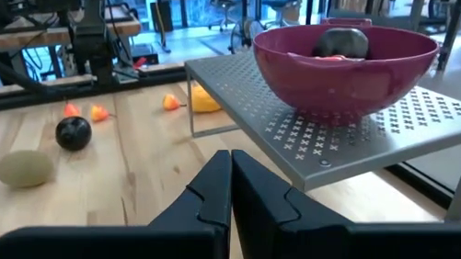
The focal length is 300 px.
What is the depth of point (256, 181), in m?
0.079
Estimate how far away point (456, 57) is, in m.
3.191
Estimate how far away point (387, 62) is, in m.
0.197
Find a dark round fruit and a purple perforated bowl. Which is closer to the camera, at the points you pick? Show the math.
Dark round fruit: at (73, 129), depth ≈ 49.3 cm
Purple perforated bowl: at (339, 90), depth ≈ 21.6 cm
Depths: 21.6 < 49.3
Answer: purple perforated bowl
